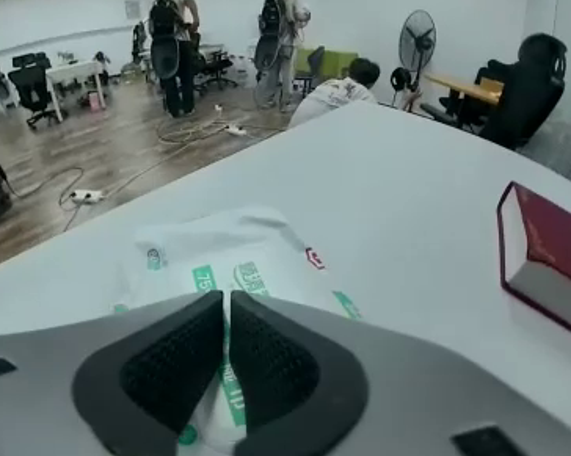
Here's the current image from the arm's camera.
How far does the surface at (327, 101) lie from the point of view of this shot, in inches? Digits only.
53.4
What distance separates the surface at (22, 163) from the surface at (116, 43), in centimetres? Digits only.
554.3
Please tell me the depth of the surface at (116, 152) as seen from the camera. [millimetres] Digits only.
1787
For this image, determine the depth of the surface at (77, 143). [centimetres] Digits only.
184.0
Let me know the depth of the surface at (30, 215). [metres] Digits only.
1.104
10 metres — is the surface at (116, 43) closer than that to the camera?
yes
